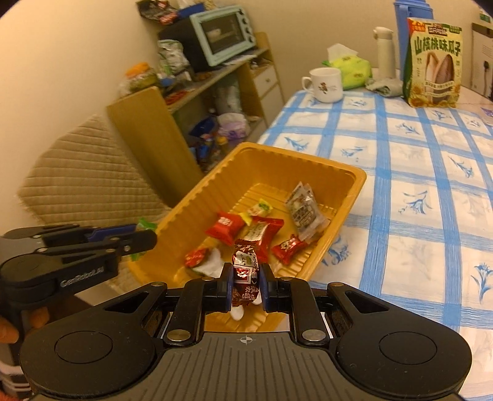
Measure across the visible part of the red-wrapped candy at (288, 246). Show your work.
Physical size ≈ 3.7 cm
Edges: (277, 258), (298, 238)
Size in the image = √((298 - 277)² + (258 - 238)²) = 29 px
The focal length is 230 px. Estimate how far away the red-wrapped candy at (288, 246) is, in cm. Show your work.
Distance = focal length × physical size / size in the image = 230 × 3.7 / 29 = 29.3 cm
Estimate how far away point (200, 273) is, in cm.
29.8
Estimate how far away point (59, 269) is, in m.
0.095
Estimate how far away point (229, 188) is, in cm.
37.1
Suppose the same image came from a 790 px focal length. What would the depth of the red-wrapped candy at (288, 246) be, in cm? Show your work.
Distance = focal length × physical size / size in the image = 790 × 3.7 / 29 = 100.8 cm
